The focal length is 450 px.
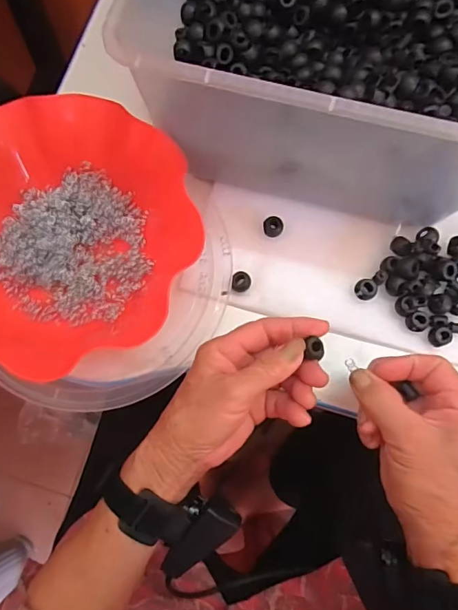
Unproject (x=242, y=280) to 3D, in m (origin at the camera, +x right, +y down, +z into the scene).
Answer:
(0.010, -0.019, 0.393)

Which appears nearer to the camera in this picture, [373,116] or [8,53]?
[373,116]

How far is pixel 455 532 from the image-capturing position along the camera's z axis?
0.284 metres

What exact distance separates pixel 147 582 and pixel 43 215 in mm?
361

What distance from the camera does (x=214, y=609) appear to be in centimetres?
40.0

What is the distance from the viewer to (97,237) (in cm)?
39.3

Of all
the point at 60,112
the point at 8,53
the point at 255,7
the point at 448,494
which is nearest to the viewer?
the point at 448,494

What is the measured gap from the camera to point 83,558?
298 millimetres

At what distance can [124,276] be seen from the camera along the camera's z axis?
38.5 cm

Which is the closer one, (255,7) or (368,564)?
(368,564)

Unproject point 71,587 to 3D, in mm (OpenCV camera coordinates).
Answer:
(-112, 201, 291)

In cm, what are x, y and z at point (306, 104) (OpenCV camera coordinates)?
(4.4, -11.6, 28.4)

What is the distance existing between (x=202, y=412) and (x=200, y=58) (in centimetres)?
28.5

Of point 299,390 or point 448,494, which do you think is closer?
point 448,494

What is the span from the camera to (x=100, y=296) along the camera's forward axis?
1.249ft

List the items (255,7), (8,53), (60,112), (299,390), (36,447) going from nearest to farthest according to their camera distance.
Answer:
1. (299,390)
2. (60,112)
3. (255,7)
4. (8,53)
5. (36,447)

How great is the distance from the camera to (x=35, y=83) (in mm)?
628

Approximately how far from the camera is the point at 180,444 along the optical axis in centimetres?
30.1

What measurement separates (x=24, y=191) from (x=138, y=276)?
13.2 centimetres

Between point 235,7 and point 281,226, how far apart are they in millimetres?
180

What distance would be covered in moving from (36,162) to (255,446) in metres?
0.701

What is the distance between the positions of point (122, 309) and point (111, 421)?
0.761 ft

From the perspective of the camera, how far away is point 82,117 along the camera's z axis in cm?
37.4
